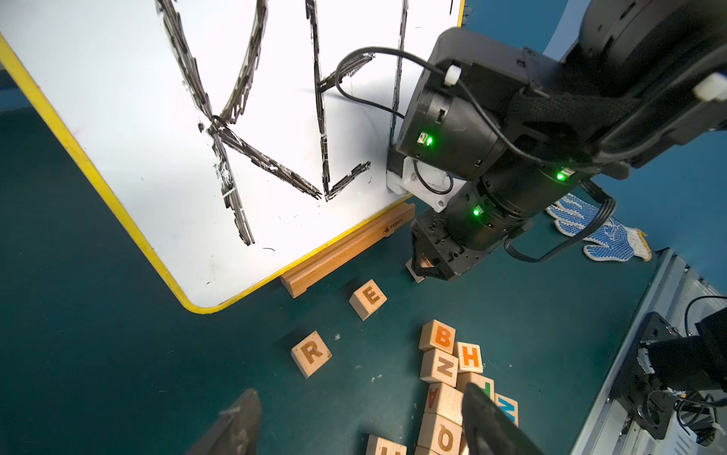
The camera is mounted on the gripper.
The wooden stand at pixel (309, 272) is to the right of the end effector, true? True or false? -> false
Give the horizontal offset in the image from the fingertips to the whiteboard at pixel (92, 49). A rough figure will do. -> left 0.13m
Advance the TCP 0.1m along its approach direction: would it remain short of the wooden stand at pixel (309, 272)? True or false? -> true
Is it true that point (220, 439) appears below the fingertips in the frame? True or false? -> true
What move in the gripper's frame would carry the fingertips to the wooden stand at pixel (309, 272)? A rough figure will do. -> left 0.05m / down 0.06m / forward 0.16m
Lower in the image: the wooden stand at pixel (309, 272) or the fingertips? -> the fingertips
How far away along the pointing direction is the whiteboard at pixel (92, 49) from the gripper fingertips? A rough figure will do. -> ~0.08m
